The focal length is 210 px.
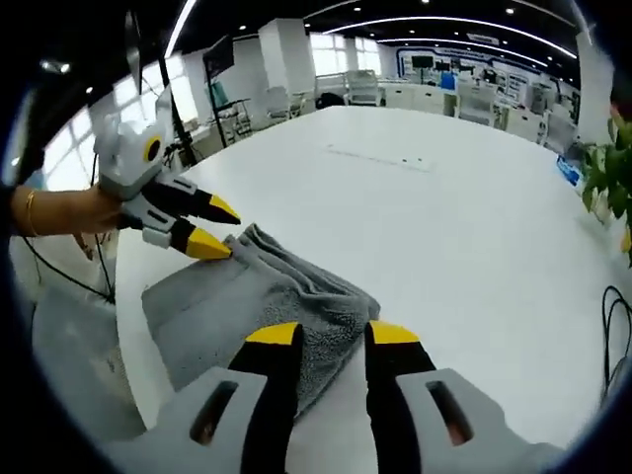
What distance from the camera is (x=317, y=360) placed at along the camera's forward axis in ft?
0.418

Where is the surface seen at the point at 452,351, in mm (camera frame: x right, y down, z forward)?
(105, 100, 129)

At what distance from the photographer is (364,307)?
0.486ft

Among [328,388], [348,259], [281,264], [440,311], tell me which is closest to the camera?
[328,388]

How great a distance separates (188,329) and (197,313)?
0.065ft

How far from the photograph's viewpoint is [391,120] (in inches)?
25.53

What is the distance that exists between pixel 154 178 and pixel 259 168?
12.32 inches

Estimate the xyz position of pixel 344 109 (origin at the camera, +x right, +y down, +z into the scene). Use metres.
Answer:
(0.089, -0.621, 0.938)

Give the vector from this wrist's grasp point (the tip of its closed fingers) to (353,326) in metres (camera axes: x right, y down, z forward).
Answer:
(0.008, 0.015, 0.013)

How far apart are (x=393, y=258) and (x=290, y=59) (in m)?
4.761

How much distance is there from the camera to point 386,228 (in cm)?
25.1

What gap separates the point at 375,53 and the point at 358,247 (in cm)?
754.2

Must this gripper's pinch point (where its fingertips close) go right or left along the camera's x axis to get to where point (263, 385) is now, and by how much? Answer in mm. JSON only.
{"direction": "left", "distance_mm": 32}

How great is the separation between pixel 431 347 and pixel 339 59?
6.546m

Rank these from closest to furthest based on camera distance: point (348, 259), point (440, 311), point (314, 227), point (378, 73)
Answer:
point (440, 311) < point (348, 259) < point (314, 227) < point (378, 73)

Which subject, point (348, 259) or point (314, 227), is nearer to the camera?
point (348, 259)

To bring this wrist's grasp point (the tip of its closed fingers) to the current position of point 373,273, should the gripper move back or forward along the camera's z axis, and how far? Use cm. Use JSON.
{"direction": "forward", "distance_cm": 7.8}

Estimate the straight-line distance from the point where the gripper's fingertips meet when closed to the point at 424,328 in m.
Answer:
0.082

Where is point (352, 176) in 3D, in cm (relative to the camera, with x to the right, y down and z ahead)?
(4.5, -9.7, 36.4)

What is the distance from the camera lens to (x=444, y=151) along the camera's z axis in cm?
40.9

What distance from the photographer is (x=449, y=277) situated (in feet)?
0.598

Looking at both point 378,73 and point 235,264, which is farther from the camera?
point 378,73

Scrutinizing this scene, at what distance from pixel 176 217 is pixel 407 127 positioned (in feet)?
2.144

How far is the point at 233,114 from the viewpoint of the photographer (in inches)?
78.65

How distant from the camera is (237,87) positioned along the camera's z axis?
3665 mm

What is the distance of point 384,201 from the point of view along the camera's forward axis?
29.3 centimetres

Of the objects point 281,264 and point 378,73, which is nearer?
point 281,264
